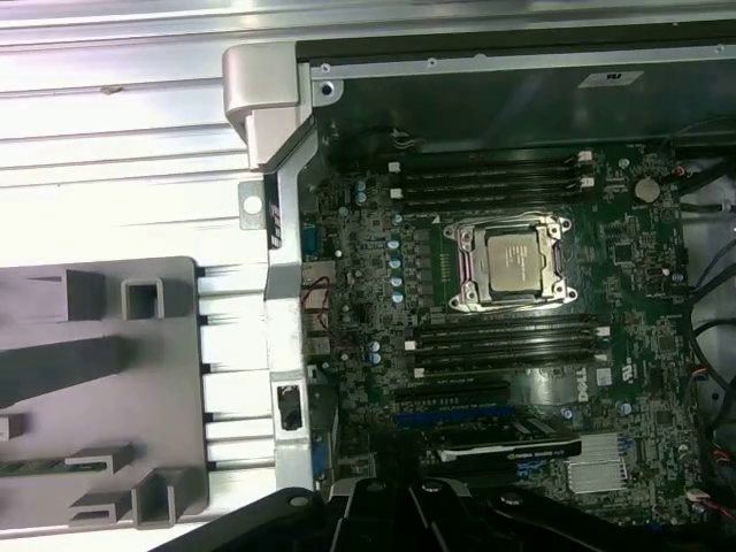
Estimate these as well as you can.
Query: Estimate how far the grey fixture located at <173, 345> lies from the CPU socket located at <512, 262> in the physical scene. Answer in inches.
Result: Roughly 10.9 in.
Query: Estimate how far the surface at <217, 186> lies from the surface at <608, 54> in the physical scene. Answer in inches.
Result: Roughly 11.4 in.
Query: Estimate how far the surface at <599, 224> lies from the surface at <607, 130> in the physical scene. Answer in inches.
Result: Roughly 2.8 in.
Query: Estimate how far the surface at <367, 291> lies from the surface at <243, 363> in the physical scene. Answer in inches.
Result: Roughly 4.7 in.
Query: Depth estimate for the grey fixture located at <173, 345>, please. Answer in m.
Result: Estimated at 0.366 m.
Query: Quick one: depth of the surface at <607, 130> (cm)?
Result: Approximately 34.0 cm.
